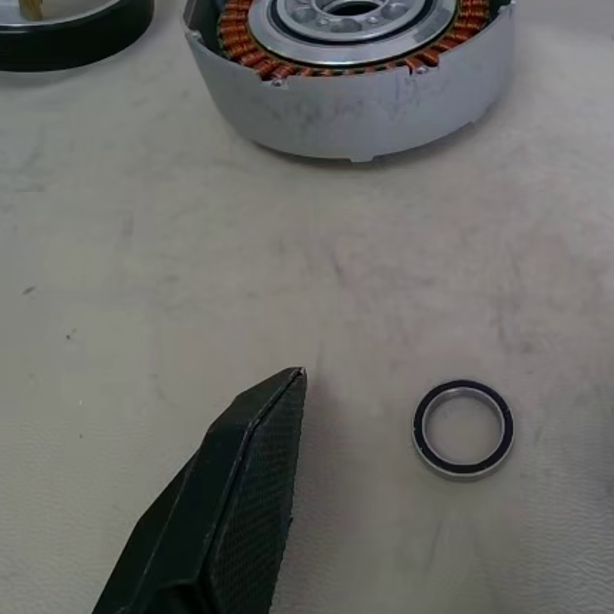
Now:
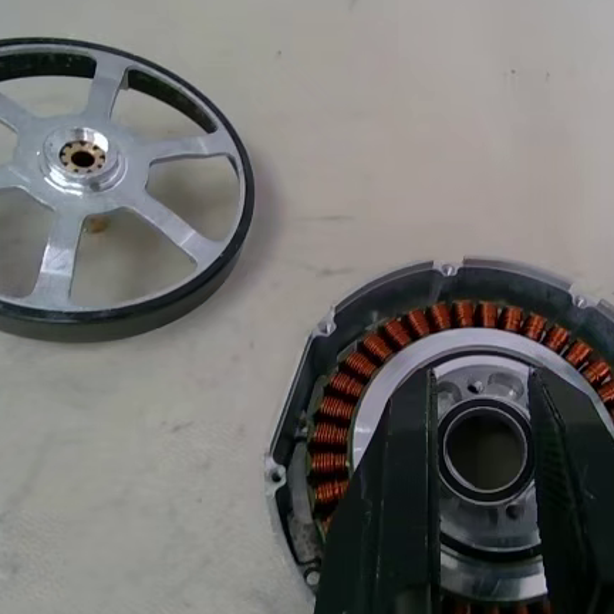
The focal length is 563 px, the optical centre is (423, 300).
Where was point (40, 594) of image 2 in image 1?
[61, 183]
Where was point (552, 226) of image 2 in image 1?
out of view
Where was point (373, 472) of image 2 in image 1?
on the gripper
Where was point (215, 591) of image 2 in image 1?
[185, 156]
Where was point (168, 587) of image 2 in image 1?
[150, 161]
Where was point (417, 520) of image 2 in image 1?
on the gripper
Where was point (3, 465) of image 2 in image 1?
[12, 138]
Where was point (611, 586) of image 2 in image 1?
on the gripper
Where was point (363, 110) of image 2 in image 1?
out of view
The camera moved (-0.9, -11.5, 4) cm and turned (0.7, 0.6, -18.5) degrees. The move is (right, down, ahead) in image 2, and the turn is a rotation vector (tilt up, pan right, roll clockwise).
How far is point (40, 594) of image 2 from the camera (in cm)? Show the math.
Match in image 1: (61, 183)
Lens distortion: too large to triangulate
Depth by eye ≈ 10.7 cm
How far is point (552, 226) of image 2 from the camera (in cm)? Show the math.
Match in image 1: out of view, so can't triangulate
Depth by eye ≈ 18.1 cm
